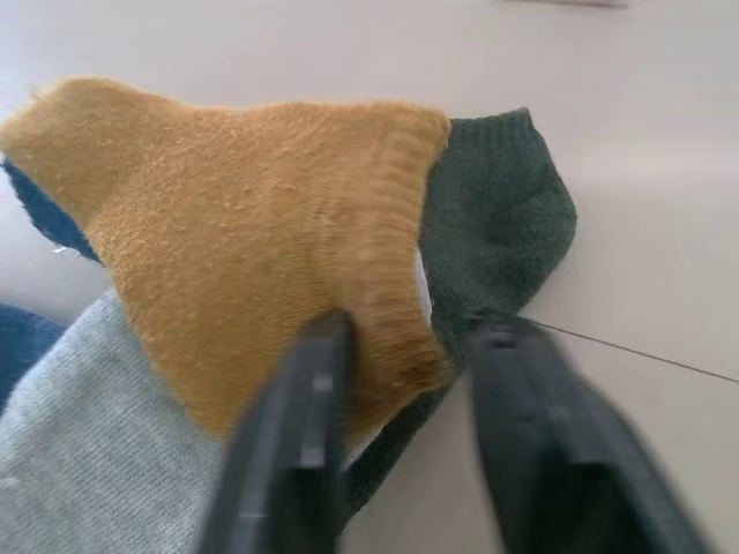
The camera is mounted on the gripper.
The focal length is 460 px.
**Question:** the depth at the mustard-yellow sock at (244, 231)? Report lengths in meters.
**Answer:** 0.105

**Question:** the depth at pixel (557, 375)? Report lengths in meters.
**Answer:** 0.070

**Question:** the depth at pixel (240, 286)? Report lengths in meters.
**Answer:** 0.100

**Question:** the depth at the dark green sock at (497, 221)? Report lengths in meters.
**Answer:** 0.131

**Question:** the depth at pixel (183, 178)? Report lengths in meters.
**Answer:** 0.119

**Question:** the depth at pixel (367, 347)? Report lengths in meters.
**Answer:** 0.087

